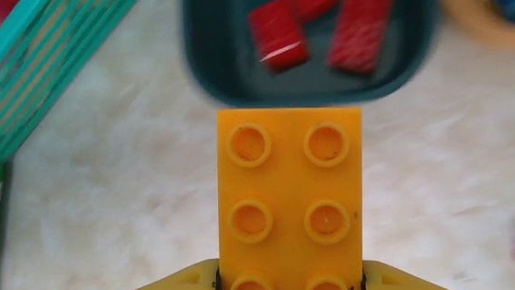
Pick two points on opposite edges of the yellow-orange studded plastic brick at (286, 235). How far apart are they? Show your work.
True size: about 2.9 cm
Endpoints: (219, 236), (360, 234)
Size in the image = sqrt((360 - 219)^2 + (236 - 234)^2) = 141 px
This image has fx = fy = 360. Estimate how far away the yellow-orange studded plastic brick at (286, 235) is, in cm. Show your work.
Depth = focal length * true size / size in the image = 360 * 2.9 / 141 = 7.4 cm
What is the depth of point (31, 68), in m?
0.283
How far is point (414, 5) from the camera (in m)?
0.243
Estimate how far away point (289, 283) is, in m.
0.074
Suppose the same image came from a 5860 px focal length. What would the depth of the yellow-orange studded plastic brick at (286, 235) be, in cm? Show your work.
Depth = focal length * true size / size in the image = 5860 * 2.9 / 141 = 120.5 cm
